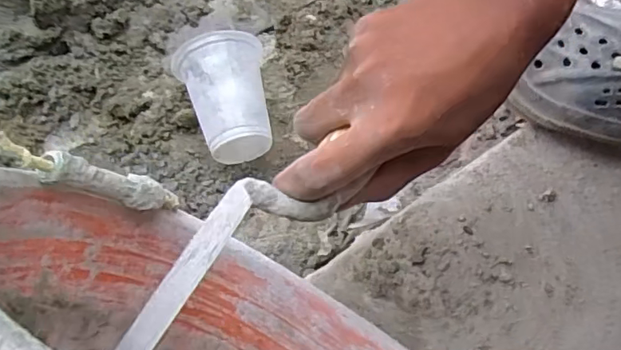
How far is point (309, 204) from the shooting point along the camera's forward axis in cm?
26.4

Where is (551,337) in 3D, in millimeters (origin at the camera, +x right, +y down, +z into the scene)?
(169, 114, 377)

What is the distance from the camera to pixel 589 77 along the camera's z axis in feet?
1.290

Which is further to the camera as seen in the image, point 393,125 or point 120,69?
point 120,69

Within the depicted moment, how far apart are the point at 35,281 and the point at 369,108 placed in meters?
0.189

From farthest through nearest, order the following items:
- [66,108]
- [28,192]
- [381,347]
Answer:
[66,108]
[381,347]
[28,192]

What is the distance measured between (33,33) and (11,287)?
37.2 centimetres

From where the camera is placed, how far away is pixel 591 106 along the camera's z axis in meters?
0.394

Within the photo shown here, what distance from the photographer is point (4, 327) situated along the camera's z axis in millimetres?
119

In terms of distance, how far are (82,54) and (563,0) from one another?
463mm

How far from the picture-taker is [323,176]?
0.829 feet

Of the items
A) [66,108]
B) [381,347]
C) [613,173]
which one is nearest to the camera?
[381,347]

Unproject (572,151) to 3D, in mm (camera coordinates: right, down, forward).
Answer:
(205, -18, 421)

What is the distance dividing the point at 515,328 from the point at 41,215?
1.024 feet

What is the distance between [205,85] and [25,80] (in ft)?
0.634

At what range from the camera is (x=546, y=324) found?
0.380 metres

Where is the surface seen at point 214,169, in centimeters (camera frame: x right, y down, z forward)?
(-9.3, -0.6, 52.0)

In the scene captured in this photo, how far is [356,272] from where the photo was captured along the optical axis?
1.289 ft

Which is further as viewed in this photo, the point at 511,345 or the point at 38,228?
the point at 511,345

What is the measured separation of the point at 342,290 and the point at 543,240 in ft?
0.502

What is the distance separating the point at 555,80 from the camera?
0.400 metres

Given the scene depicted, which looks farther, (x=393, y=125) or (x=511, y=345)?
(x=511, y=345)

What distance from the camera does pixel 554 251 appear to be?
39.4cm
